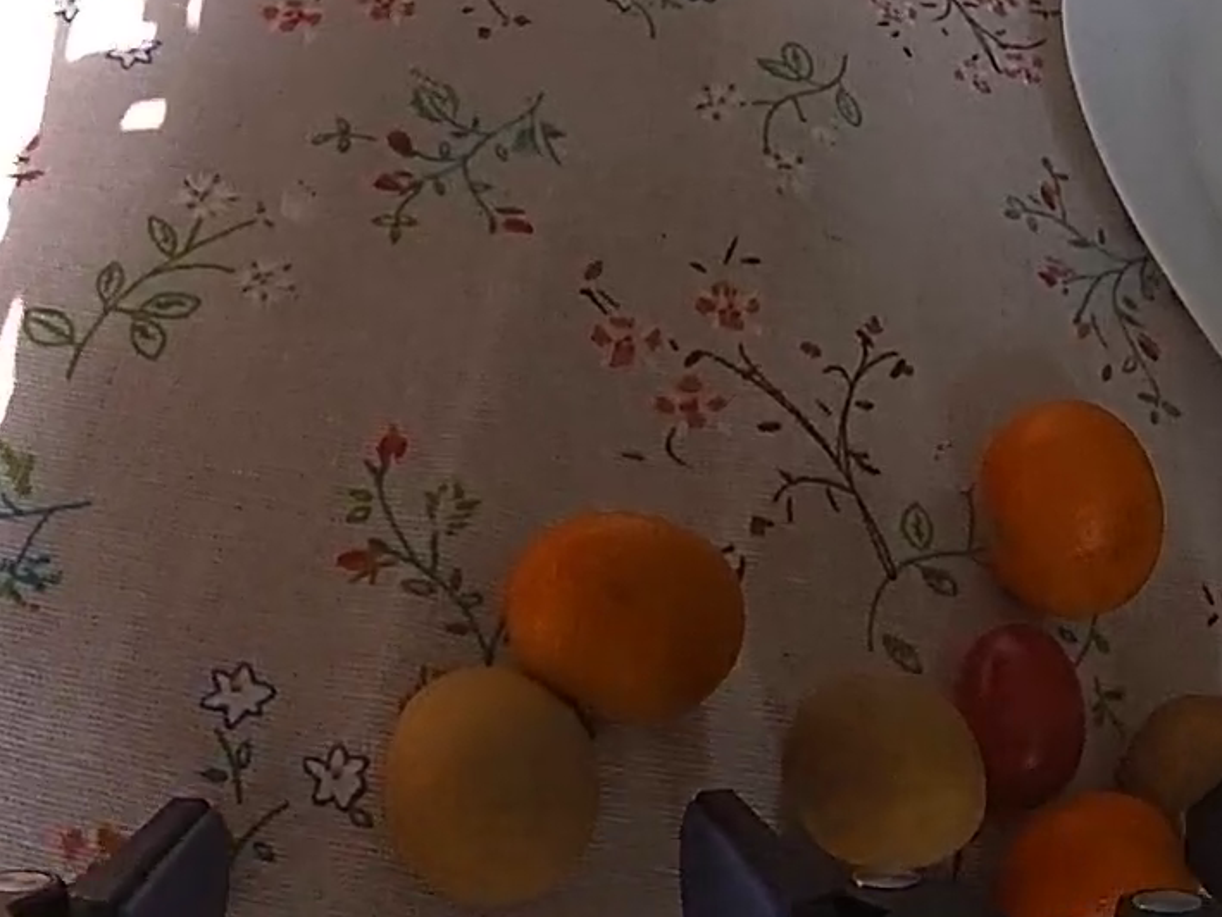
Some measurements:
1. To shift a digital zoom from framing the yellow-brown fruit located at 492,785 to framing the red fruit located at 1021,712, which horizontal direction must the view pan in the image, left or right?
right
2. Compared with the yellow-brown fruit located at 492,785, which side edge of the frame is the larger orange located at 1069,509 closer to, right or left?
right
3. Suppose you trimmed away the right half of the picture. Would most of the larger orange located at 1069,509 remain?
no
